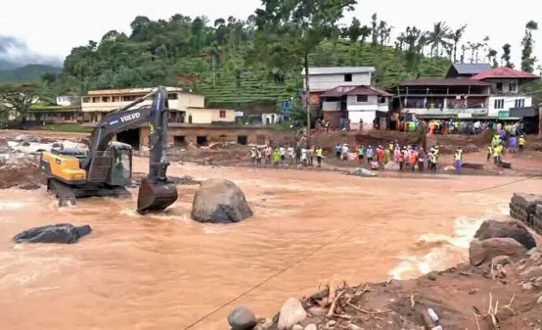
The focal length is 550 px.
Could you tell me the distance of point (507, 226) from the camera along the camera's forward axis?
45.6 ft

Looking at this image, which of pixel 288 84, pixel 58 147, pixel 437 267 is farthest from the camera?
pixel 288 84

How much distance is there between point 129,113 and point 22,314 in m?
11.4

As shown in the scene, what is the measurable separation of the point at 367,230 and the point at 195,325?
922 cm

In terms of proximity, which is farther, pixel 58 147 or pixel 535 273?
pixel 58 147

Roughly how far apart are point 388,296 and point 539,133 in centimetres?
3934

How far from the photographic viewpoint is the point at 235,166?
39.9 metres

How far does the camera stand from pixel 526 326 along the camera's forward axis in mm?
6840

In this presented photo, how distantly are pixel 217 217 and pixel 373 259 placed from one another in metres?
6.33

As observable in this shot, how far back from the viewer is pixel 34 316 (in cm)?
971

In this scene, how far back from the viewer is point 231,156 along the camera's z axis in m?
44.1

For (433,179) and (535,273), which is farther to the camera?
(433,179)

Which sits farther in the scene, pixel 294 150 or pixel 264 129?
pixel 264 129

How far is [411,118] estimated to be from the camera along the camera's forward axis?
4931 centimetres

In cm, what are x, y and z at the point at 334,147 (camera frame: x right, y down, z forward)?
(508, -140, 4400)

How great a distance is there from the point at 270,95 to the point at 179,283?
64398mm

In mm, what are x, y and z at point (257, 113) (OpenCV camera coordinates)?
(-1790, -6718, 70938)

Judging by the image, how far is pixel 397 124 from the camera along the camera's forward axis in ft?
154

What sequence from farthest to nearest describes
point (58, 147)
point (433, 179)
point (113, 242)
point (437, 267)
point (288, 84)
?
point (288, 84) → point (433, 179) → point (58, 147) → point (113, 242) → point (437, 267)

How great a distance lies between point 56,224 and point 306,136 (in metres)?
31.7

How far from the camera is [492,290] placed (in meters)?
8.52

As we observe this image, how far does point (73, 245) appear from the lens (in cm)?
1484

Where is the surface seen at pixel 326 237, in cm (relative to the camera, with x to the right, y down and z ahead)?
(167, 219, 1652)
